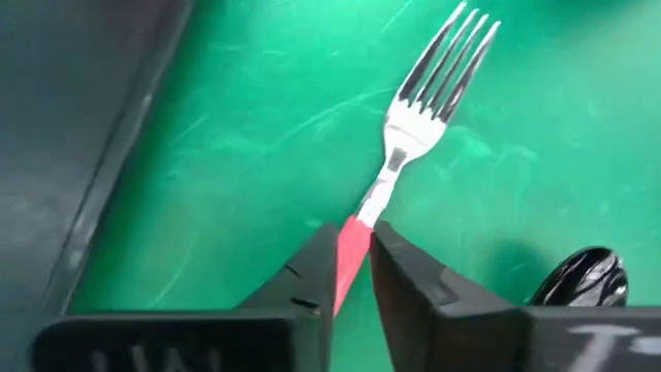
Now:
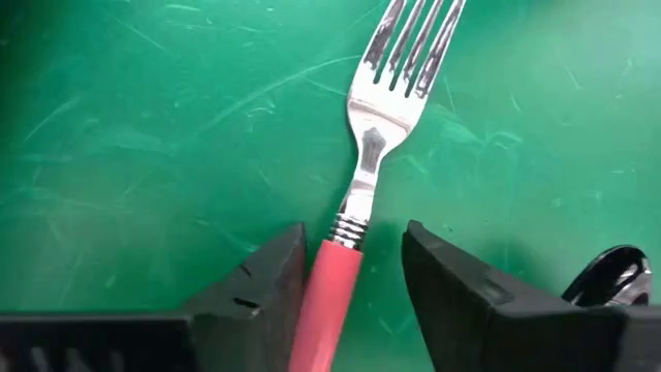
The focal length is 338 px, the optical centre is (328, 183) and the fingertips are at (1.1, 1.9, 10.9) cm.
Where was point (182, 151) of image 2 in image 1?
[270, 152]
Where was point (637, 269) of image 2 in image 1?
[609, 269]
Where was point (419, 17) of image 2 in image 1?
[453, 53]
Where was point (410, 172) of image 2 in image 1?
[434, 177]
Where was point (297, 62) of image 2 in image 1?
[354, 91]
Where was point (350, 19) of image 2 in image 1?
[395, 58]
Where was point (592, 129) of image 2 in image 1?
[603, 149]
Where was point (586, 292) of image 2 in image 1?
[557, 290]
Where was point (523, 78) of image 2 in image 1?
[541, 103]
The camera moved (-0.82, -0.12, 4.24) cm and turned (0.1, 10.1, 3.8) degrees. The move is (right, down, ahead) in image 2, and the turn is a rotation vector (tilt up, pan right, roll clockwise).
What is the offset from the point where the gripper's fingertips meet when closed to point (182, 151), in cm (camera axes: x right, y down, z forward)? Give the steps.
Same point in image 1: (270, 152)
Lens distortion: small
Corrected for the turn = (270, 152) rotated by (-0.1, -10.1, -3.8) degrees = (204, 157)
Shift in x = 204 − 182 = 22 px
Pixels from centre = 204 − 328 = -124 px
Depth = (focal length × move right − pixels from centre × move ahead) ÷ shift = (338 × (-0.82) − (-124) × 4.24) ÷ 22 = (-277.16 − (-525.76)) ÷ 22 = 248.6 ÷ 22 = 11.3 cm
Right of the camera = (x − centre x) × depth ÷ focal length = (182 − 328) × 11.3 ÷ 338 = -4.9 cm
Down from the camera = (y − centre y) × depth ÷ focal length = (151 − 183) × 11.3 ÷ 338 = -1.1 cm
Offset = (right, down, depth) − fingertips = (-4.9, -1.1, 11.3) − (1.1, 1.9, 10.9) = (-6.0, -3.0, 0.4) cm
Between the fingers? no
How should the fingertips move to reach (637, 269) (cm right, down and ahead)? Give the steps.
Same point in image 1: (609, 269)
Lens distortion: small
Corrected for the turn = (609, 269) rotated by (-0.1, -10.1, -3.8) degrees = (525, 245)
Shift in x = 525 − 637 = -112 px
Pixels from centre = 525 − 328 = 197 px
Depth = (focal length × move right − pixels from centre × move ahead) ÷ shift = (338 × (-0.82) − 197 × 4.24) ÷ (-112) = (-277.16 − 835.28) ÷ (-112) = -1112.44 ÷ (-112) = 9.9 cm
Right of the camera ≈ 9.2 cm
Down from the camera ≈ 2.6 cm
Offset = (right, down, depth) − fingertips = (9.2, 2.6, 9.9) − (1.1, 1.9, 10.9) = (8.1, 0.7, -1.0) cm
Between the fingers? no
